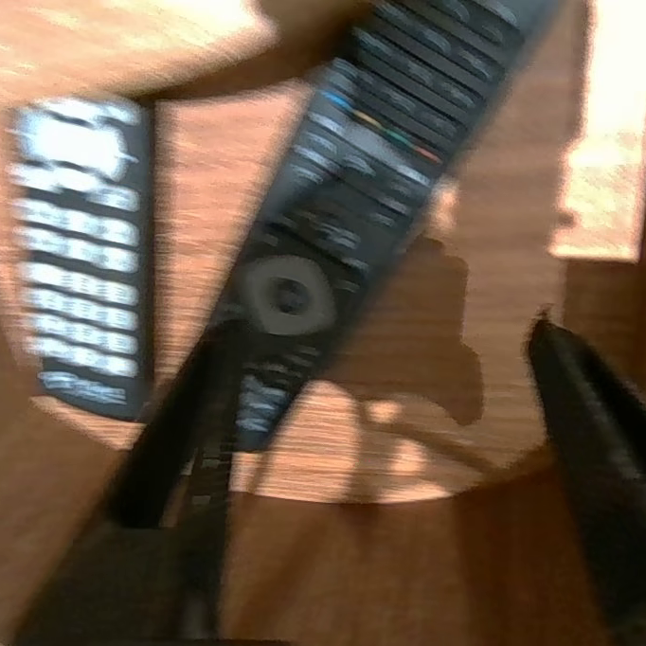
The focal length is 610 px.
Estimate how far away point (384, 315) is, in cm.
21.7
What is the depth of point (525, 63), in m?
0.167
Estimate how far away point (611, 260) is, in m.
0.187
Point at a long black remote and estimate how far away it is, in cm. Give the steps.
Position in the image: (353, 180)
Edge pixels: (284, 156), (413, 236)
Apparent size = sqrt((413 - 284)**2 + (236 - 156)**2) = 152 px
True size ~ 4.6 cm
Depth = focal length * true size / apparent size = 610 * 4.6 / 152 = 18.5 cm
